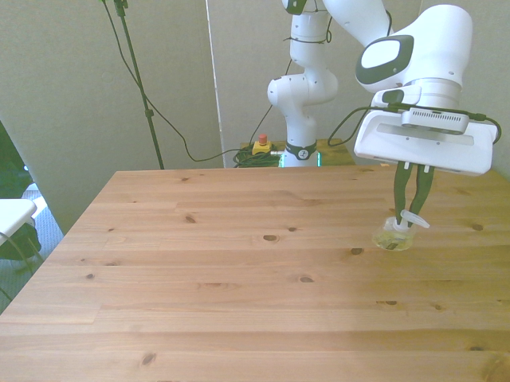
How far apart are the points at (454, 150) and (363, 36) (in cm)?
35.3
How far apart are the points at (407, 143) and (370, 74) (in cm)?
14.1
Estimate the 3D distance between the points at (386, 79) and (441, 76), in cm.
8.8
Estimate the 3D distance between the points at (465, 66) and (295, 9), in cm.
48.0
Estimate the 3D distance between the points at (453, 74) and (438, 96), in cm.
4.1
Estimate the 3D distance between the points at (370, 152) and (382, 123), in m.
0.050
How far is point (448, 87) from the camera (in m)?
0.464
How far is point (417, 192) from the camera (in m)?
0.489
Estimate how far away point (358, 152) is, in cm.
52.8
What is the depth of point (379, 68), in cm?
52.5
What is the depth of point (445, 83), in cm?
46.4
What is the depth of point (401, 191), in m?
0.495
